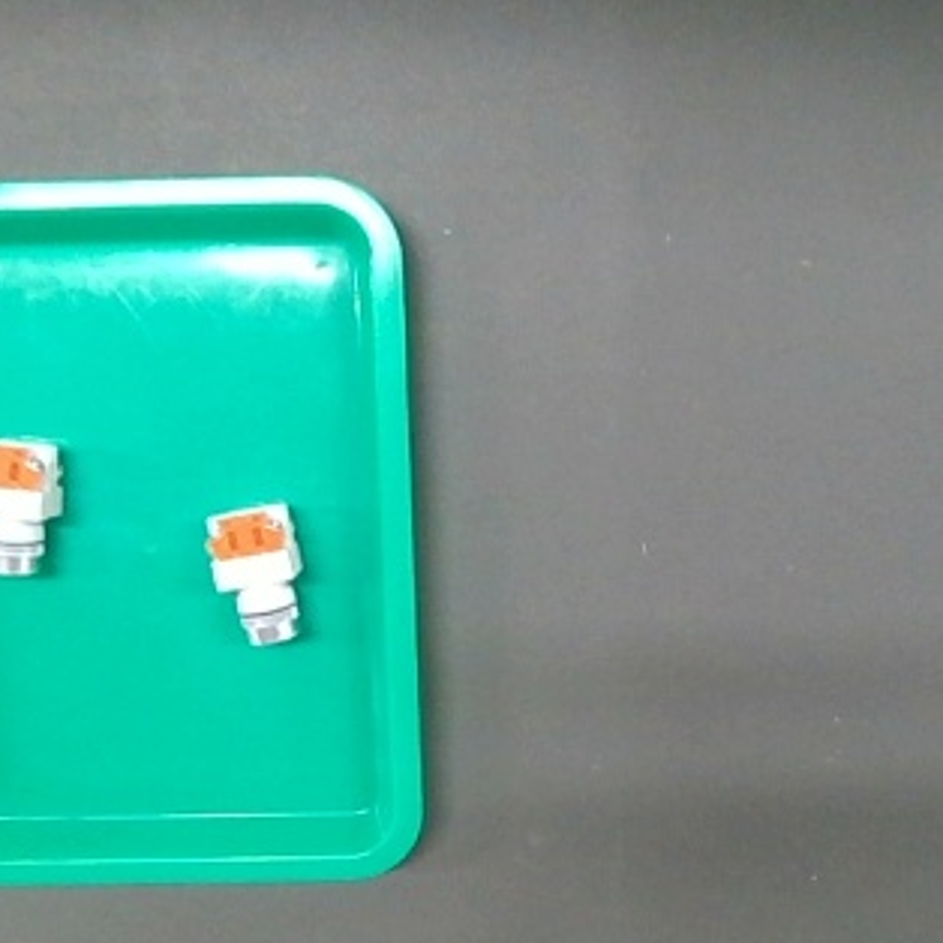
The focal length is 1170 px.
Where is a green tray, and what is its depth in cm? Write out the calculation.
Pixel: (85, 728)
Endpoints: (105, 184), (133, 880)
Apparent size = sqrt((133 - 105)^2 + (880 - 184)^2) = 697 px
Physical size ≈ 32.9 cm
Depth = focal length * physical size / apparent size = 1170 * 32.9 / 697 = 55.2 cm
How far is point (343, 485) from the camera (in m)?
0.56
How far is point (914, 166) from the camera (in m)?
0.53
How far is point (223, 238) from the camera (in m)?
0.54
